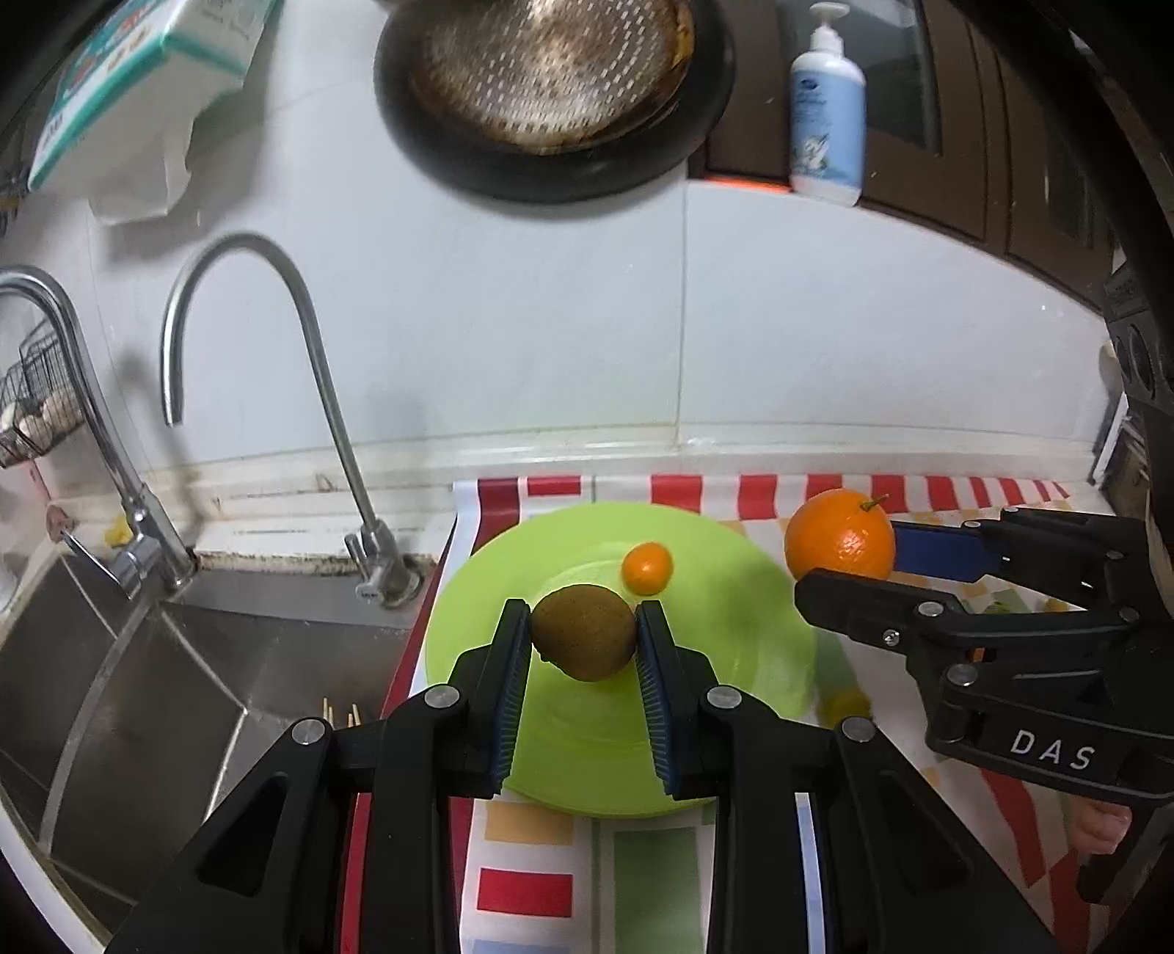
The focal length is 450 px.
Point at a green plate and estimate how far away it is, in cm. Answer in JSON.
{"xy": [734, 602], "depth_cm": 26.4}
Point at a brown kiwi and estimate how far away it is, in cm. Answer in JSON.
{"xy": [582, 638], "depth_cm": 10.7}
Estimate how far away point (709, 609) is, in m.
0.266
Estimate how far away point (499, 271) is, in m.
0.276
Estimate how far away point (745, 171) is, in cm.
28.1
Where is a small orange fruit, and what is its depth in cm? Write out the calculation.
Location: (647, 566)
Opposite edges: (621, 569), (673, 569)
Span in pixels = 673 - 621 = 52 px
Actual span ≈ 3.2 cm
Depth = focal length × actual span / span in pixels = 450 × 3.2 / 52 = 27.7 cm
